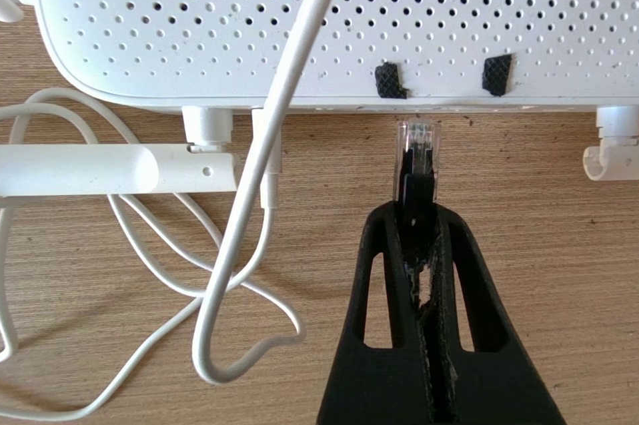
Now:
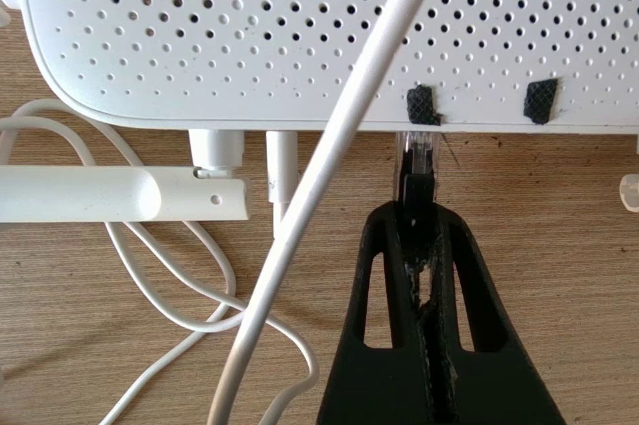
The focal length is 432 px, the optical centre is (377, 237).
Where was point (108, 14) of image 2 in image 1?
[109, 5]
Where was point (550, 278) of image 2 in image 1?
[524, 249]
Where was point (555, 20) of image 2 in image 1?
[506, 1]
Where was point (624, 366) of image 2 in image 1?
[599, 334]
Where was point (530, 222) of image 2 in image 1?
[503, 196]
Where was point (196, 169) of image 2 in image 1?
[189, 145]
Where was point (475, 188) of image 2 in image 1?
[449, 165]
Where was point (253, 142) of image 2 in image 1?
[242, 124]
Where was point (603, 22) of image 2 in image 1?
[550, 3]
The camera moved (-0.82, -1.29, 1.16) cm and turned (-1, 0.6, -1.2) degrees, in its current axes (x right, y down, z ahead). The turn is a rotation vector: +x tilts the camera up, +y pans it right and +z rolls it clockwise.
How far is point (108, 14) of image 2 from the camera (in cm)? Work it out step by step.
Match in image 1: (109, 5)
Lens distortion: small
Corrected for the turn = (109, 5) rotated by (1, -0.6, 1.2) degrees = (105, -12)
Parallax in y = -12 − 14 = -26 px
Pixels from centre = -12 − 237 = -249 px
Depth = (focal length × move down − pixels from centre × move ahead) ÷ parallax = (432 × (-1.29) − (-249) × 1.16) ÷ (-26) = (-557.28 − (-288.84)) ÷ (-26) = -268.44 ÷ (-26) = 10.3 cm
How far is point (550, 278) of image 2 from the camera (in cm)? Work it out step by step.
Match in image 1: (524, 249)
Lens distortion: small
Corrected for the turn = (524, 249) rotated by (1, -0.6, 1.2) degrees = (519, 244)
Parallax in y = 244 − 278 = -34 px
Pixels from centre = 244 − 237 = 7 px
Depth = (focal length × move down − pixels from centre × move ahead) ÷ parallax = (432 × (-1.29) − 7 × 1.16) ÷ (-34) = (-557.28 − 8.12) ÷ (-34) = -565.4 ÷ (-34) = 16.6 cm
